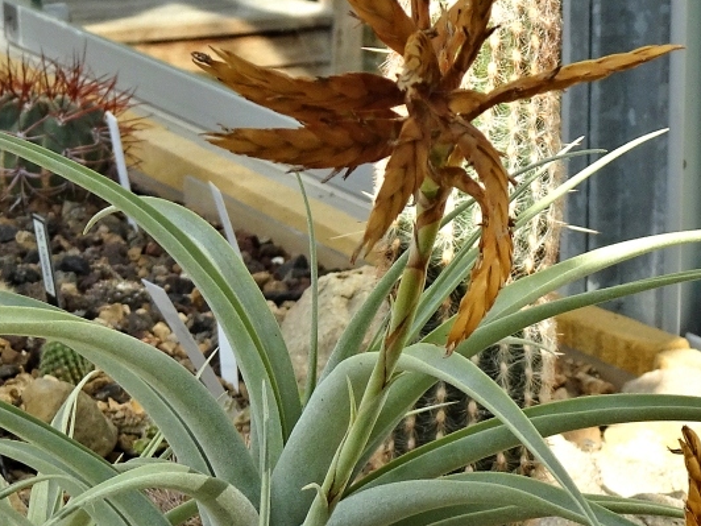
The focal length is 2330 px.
camera depth of the plant label stake seen at column 222, row 339: 1.7 meters
